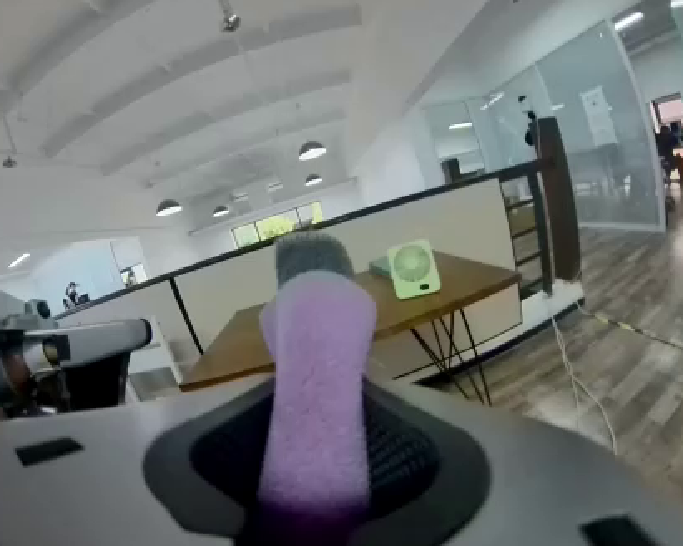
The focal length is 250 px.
The depth of the fan near x=411, y=268 is 745 mm.
Looking at the purple cloth near x=314, y=387 and pixel x=238, y=301, the camera sits closer to the purple cloth near x=314, y=387.
Along the camera's viewing axis, pixel x=105, y=258 is 4839 mm out.
Taking depth into account, the purple cloth near x=314, y=387 and the fan near x=411, y=268 are 705 mm apart.
In the depth comparison of pixel x=353, y=372 and pixel x=555, y=296, the closer one is pixel x=353, y=372.
The 3D distance between pixel x=238, y=301 and pixel x=555, y=296 comes to 2037 mm.
In this photo, of pixel x=196, y=410 and pixel x=288, y=309, the more distant one is pixel x=288, y=309.
The 3D distance between pixel x=353, y=372 and pixel x=105, y=258 comes to 7627 mm.
